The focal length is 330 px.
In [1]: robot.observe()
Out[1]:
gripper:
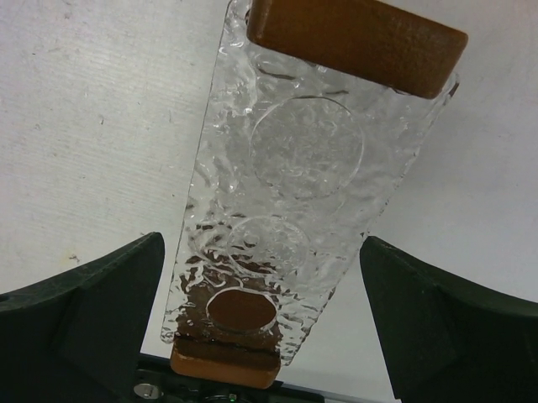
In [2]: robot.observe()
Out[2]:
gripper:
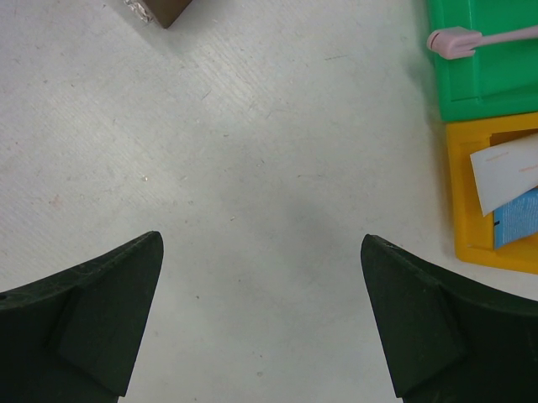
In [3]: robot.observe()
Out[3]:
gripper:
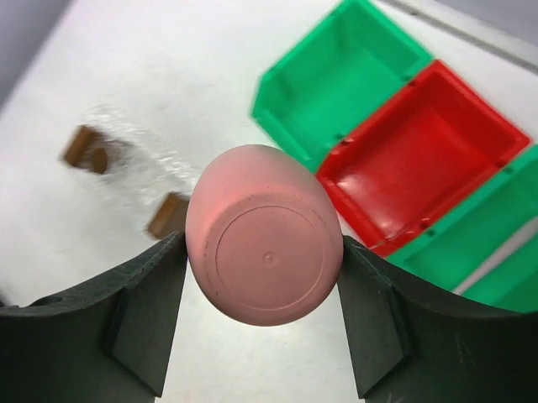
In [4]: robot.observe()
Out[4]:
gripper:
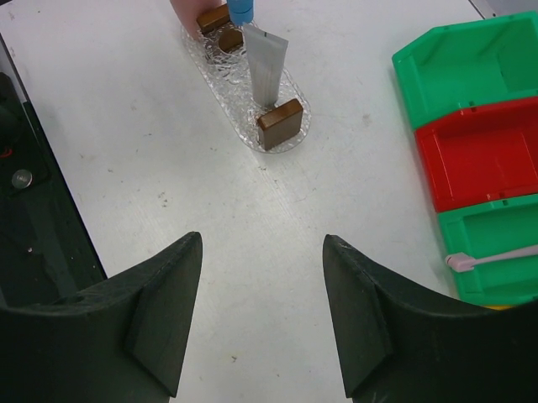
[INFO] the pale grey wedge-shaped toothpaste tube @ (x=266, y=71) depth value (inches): 14.4
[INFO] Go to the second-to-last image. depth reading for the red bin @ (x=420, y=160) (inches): 15.4
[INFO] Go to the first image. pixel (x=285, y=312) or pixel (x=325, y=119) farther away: pixel (x=285, y=312)
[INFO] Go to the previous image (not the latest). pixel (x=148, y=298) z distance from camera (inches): 3.8
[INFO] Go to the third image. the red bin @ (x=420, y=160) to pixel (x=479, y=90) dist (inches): 4.2
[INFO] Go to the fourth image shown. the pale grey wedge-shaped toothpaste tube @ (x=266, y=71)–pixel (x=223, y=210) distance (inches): 7.9
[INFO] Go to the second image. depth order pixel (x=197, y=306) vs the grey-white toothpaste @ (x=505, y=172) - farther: pixel (x=197, y=306)
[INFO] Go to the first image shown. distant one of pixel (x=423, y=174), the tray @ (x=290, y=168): pixel (x=423, y=174)
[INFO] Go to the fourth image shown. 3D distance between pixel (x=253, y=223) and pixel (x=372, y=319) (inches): 15.4
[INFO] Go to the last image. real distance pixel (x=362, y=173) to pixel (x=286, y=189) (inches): 4.4
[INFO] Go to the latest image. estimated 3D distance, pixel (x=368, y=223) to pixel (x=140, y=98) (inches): 15.5
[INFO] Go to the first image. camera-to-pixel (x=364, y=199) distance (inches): 5.0
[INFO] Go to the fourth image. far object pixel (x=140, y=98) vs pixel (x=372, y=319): pixel (x=140, y=98)
